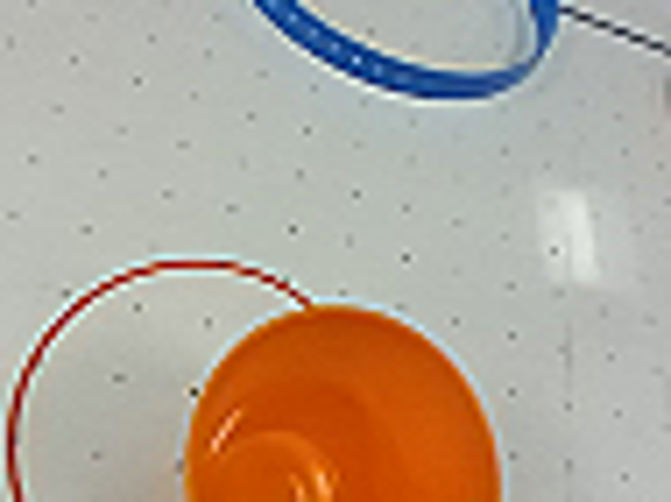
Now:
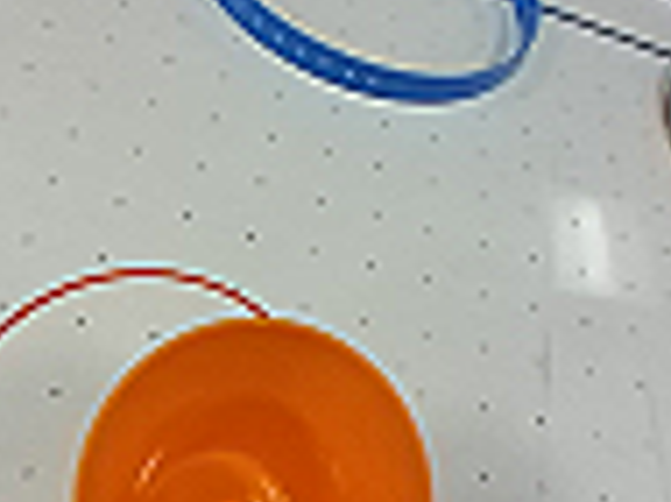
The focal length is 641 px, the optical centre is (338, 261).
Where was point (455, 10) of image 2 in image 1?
[475, 9]
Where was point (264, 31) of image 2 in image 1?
[300, 31]
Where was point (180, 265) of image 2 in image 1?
[228, 256]
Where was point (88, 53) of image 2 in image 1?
[131, 49]
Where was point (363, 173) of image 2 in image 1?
[394, 167]
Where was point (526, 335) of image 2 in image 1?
[550, 323]
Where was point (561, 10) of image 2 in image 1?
[576, 10]
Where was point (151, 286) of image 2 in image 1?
[204, 276]
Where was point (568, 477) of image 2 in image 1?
[592, 456]
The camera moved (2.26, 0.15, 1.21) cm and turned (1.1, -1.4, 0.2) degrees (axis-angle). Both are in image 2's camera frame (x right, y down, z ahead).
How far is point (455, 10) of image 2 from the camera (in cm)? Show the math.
Same point in image 1: (475, 9)
Lens distortion: small
Corrected for the turn = (475, 9) rotated by (-1.1, 1.4, -0.2) degrees = (490, 21)
Disparity in x = 490 - 455 = 35 px
Pixels from centre = 490 - 338 = 152 px
Depth = (focal length * move right - pixels from centre * move ahead) / disparity = (641 * 2.26 - 152 * 1.21) / 35 = (1448.66 - 183.92) / 35 = 1264.74 / 35 = 36.1 cm
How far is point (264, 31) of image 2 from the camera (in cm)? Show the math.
Same point in image 1: (300, 31)
Lens distortion: small
Corrected for the turn = (300, 31) rotated by (-1.1, 1.4, -0.2) degrees = (315, 45)
Disparity in x = 315 - 264 = 51 px
Pixels from centre = 315 - 338 = -23 px
Depth = (focal length * move right - pixels from centre * move ahead) / disparity = (641 * 2.26 - (-23) * 1.21) / 51 = (1448.66 - (-27.83)) / 51 = 1476.49 / 51 = 29.0 cm
